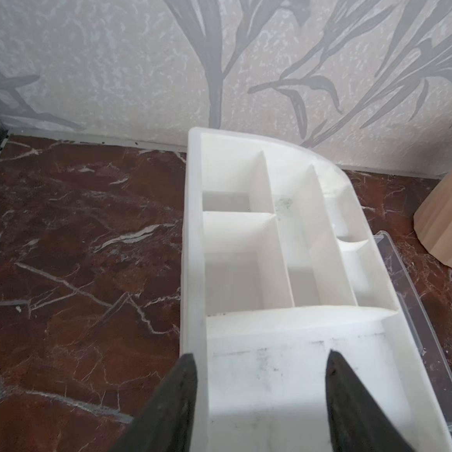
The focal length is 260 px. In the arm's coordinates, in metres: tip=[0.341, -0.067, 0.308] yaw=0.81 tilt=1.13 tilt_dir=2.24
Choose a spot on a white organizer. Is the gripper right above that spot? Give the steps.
White organizer: at (289, 294)
Where the gripper would land: (220, 391)
Error right in the image ≈ 0.031 m
Error up in the image ≈ 0.045 m
Image right, in the arm's axes = (cos(yaw), sin(yaw)) = (cos(0.81), sin(0.81)) = (0.689, 0.724)
Image up, in the arm's axes = (-sin(yaw), cos(yaw)) = (-0.724, 0.689)
Move = error right × image right + error up × image up = 0.031 × (0.689, 0.724) + 0.045 × (-0.724, 0.689) = (-0.011, 0.053) m
Goal = tip + move = (0.341, -0.067) + (-0.011, 0.053) = (0.330, -0.014) m
Length of the move = √((-0.011)² + 0.053²) = 0.054 m
Lined up (within 0.02 m)? 0.054 ≥ 0.02, so no
